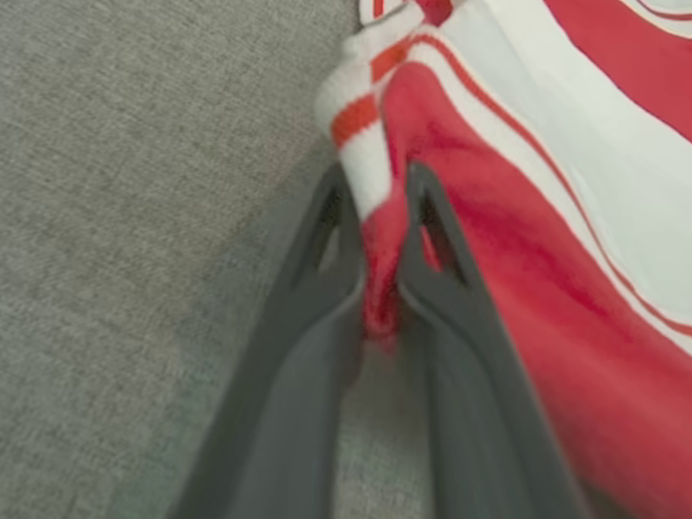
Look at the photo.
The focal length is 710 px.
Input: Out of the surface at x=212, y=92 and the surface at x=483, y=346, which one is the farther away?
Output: I think the surface at x=212, y=92.
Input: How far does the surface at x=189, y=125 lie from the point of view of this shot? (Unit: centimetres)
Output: Roughly 16.0 cm from the viewpoint.
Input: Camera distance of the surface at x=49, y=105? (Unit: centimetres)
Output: Maybe 14.6 cm.
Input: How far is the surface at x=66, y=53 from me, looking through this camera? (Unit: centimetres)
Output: About 15.2 cm from the camera.
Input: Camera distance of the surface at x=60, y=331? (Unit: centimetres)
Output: 13.3 cm or so.
